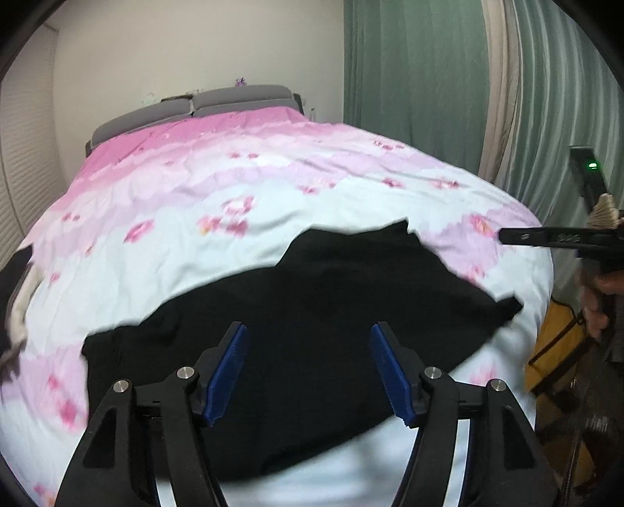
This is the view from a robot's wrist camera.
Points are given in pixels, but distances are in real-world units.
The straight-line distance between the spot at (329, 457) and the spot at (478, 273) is 36.7cm.
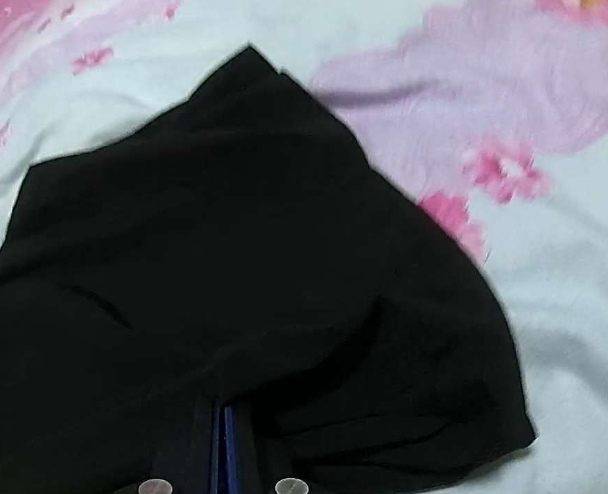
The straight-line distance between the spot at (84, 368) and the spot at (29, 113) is 29.1cm.
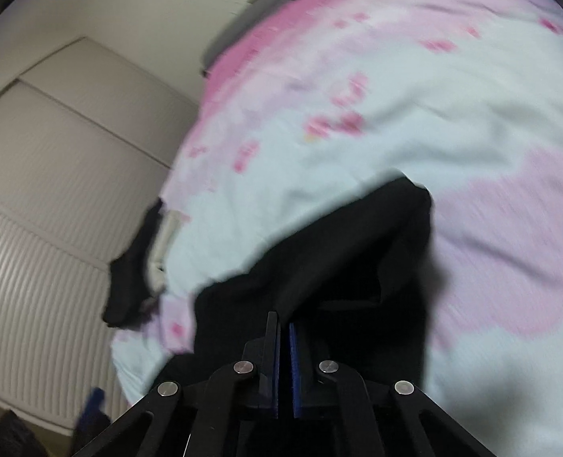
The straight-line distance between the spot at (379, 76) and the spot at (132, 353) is 75.3cm.
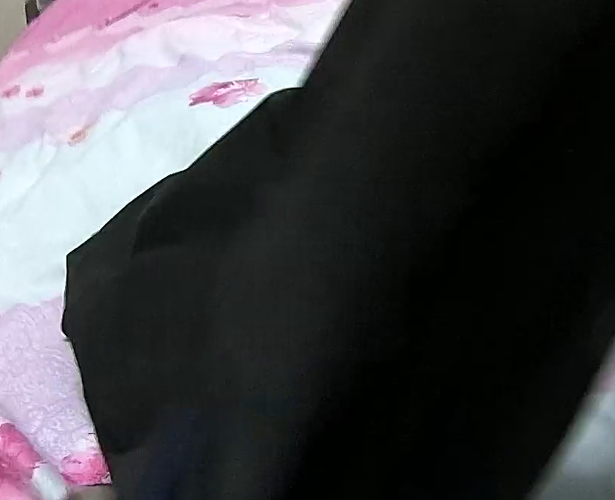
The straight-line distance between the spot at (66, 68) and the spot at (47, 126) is 26.4cm.
